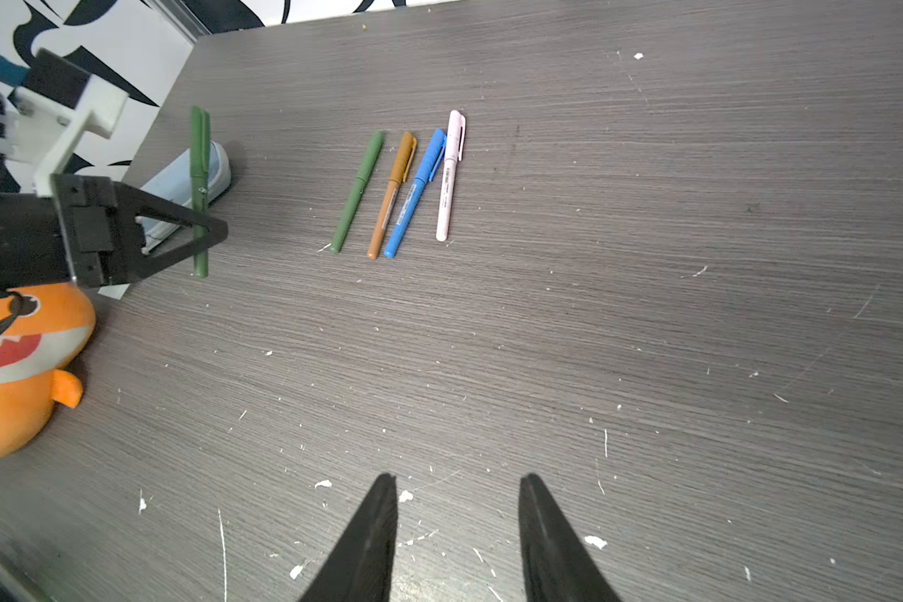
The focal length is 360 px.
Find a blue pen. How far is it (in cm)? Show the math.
Location: (434, 153)
Endpoints: (387, 256), (444, 132)
Size in pixels = sqrt((444 - 387)^2 + (256 - 132)^2) = 136 px
True size ≈ 13.8 cm
Distance = focal length * true size / size in pixels = 360 * 13.8 / 136 = 36.5 cm
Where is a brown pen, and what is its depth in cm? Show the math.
Location: (402, 164)
Endpoints: (372, 258), (411, 134)
Size in pixels = sqrt((411 - 372)^2 + (258 - 134)^2) = 130 px
True size ≈ 13.6 cm
Distance = focal length * true size / size in pixels = 360 * 13.6 / 130 = 37.7 cm
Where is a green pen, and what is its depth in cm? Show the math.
Location: (370, 158)
Endpoints: (333, 253), (380, 130)
Size in pixels = sqrt((380 - 333)^2 + (253 - 130)^2) = 132 px
True size ≈ 14.3 cm
Distance = focal length * true size / size in pixels = 360 * 14.3 / 132 = 39.0 cm
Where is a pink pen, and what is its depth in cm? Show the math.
Location: (455, 129)
Endpoints: (443, 240), (458, 111)
Size in pixels = sqrt((458 - 443)^2 + (240 - 111)^2) = 130 px
True size ≈ 13.8 cm
Distance = focal length * true size / size in pixels = 360 * 13.8 / 130 = 38.2 cm
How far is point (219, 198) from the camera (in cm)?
47.8
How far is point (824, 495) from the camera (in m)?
0.204
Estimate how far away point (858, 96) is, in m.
0.269
